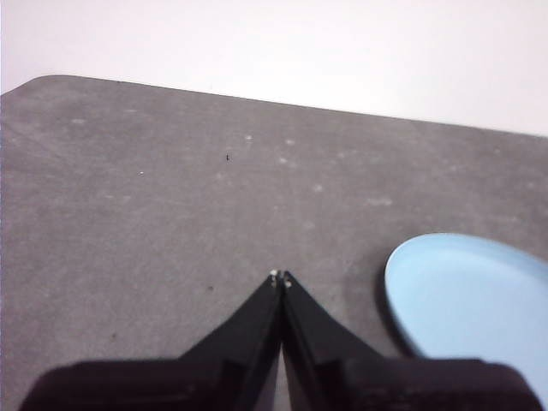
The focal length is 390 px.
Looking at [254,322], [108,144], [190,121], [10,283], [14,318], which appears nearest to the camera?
[254,322]

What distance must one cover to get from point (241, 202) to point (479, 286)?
25.1 centimetres

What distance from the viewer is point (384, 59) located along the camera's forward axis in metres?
0.74

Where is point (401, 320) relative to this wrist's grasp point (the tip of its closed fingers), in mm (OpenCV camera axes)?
(91, 60, 164)

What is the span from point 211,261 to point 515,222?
0.40m

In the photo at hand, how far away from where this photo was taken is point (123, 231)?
356 millimetres

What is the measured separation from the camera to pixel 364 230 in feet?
1.39

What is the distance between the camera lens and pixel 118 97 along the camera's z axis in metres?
0.65

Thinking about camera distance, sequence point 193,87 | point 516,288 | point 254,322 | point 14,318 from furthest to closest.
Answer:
1. point 193,87
2. point 516,288
3. point 14,318
4. point 254,322

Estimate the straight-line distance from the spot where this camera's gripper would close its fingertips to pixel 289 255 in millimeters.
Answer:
234

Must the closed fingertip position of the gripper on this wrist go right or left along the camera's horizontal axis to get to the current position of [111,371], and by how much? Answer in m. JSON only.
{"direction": "left", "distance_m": 0.024}

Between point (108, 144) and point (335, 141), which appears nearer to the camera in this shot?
point (108, 144)

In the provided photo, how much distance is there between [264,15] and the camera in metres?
0.69

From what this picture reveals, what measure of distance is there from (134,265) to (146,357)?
0.09 m

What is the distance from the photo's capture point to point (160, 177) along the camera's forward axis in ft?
1.48

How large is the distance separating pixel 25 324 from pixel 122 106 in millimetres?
440

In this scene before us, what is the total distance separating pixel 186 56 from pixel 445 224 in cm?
53.6

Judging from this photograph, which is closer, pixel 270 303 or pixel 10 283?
pixel 270 303

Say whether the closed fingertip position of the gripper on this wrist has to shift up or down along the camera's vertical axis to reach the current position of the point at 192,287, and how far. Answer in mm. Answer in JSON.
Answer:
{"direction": "down", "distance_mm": 38}

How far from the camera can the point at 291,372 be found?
105 mm

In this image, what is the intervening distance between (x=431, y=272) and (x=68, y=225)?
13.22 inches

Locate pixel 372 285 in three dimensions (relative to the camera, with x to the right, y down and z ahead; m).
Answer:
(0.082, 0.071, 0.347)

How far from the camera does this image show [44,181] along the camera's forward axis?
15.90 inches

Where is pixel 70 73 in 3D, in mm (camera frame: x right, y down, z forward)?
(-384, -244, 715)

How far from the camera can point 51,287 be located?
288 mm

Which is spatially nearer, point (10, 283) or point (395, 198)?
point (10, 283)

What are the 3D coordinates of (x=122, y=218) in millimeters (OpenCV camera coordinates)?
(-151, 12, 372)
